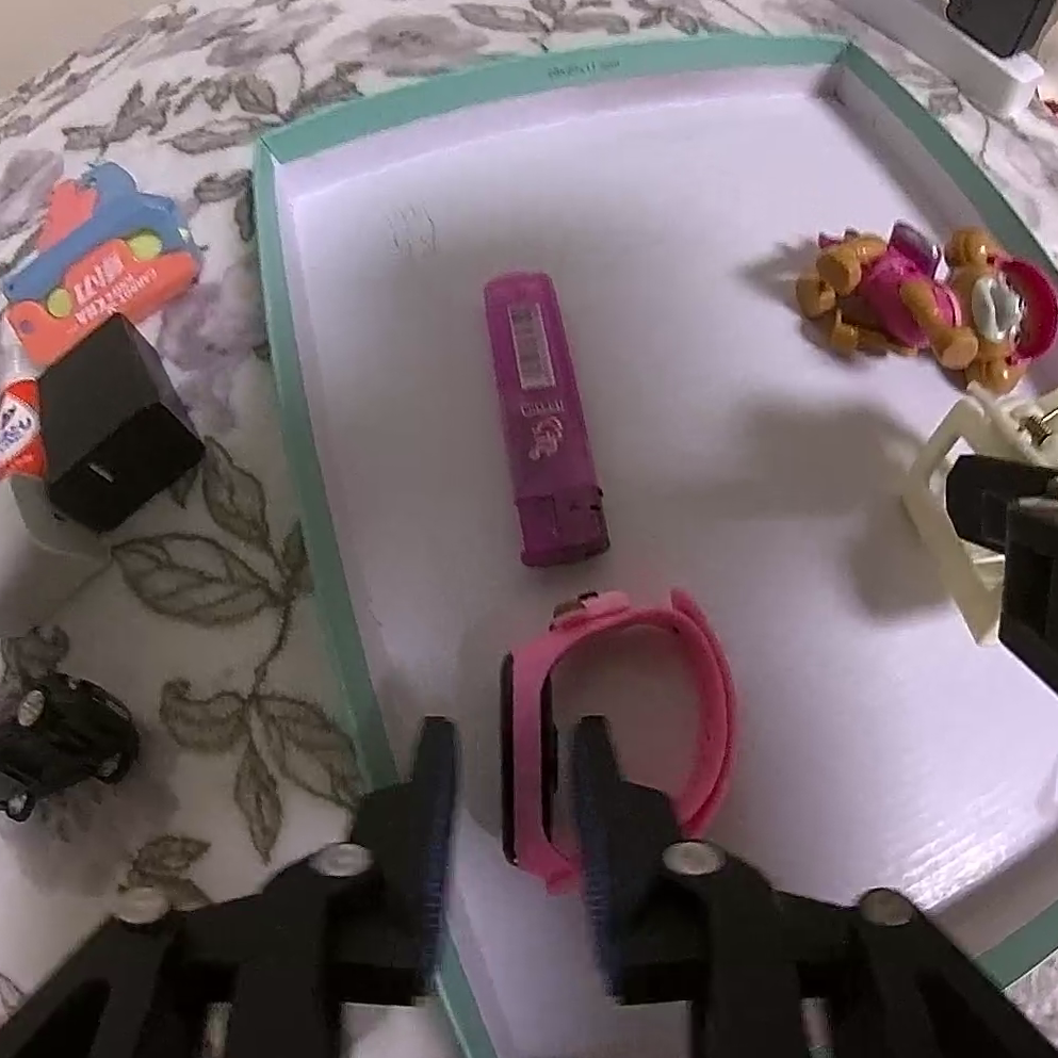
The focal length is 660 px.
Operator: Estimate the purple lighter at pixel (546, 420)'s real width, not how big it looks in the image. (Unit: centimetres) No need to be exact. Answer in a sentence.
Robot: Side to side, the width of the purple lighter at pixel (546, 420) is about 2 centimetres.
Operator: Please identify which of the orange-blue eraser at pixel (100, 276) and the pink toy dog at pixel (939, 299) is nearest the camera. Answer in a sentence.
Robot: Depth-wise, of the orange-blue eraser at pixel (100, 276) and the pink toy dog at pixel (939, 299), the nearer is the pink toy dog.
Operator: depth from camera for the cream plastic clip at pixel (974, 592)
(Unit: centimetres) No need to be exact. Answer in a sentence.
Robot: The estimated depth of the cream plastic clip at pixel (974, 592) from the camera is 12 centimetres.
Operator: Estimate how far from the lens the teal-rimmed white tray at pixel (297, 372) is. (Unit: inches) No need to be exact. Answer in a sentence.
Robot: Along the camera's viewing axis, the teal-rimmed white tray at pixel (297, 372) is 6 inches out.
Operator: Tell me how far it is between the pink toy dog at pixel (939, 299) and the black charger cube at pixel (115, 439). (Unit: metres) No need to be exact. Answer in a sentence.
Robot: A straight line from the pink toy dog at pixel (939, 299) to the black charger cube at pixel (115, 439) would be 0.22 metres long.
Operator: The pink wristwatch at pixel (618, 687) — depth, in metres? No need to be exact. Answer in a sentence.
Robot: From the viewpoint of this photo, the pink wristwatch at pixel (618, 687) is 0.15 metres away.
